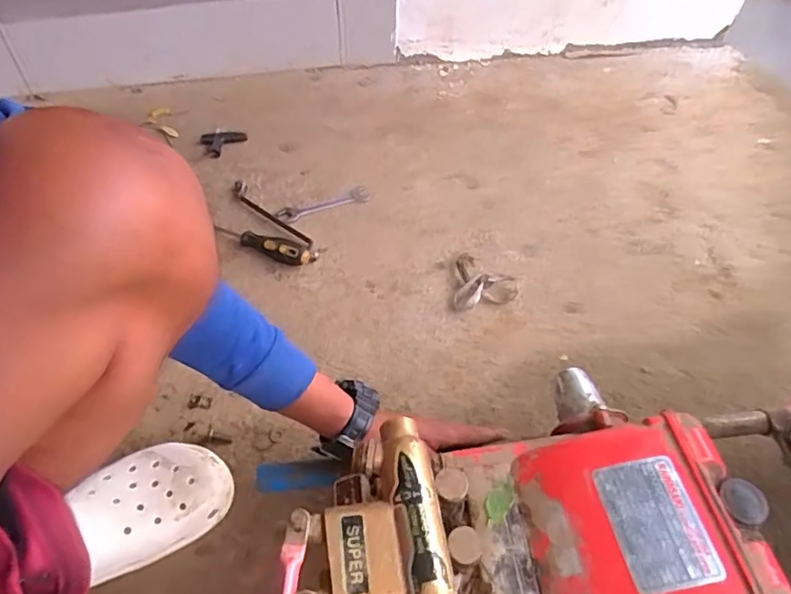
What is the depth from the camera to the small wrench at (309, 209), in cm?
90.8
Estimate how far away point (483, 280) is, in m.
0.801
